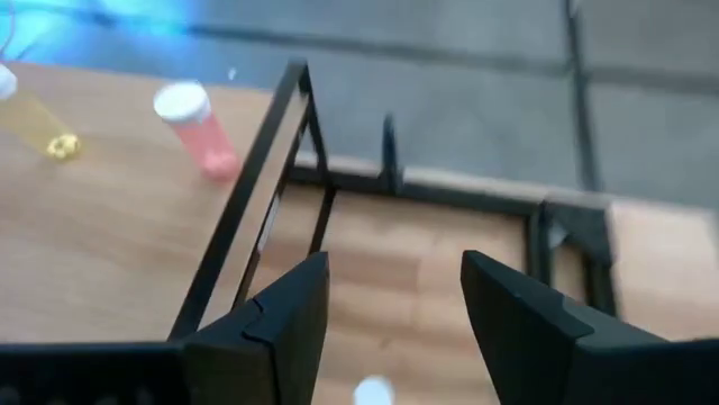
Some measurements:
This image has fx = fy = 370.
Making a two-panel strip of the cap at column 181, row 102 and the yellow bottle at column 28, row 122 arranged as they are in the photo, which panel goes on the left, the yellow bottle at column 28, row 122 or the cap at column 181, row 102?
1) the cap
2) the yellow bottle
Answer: 2
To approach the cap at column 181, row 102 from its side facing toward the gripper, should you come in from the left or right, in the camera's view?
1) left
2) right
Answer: 2
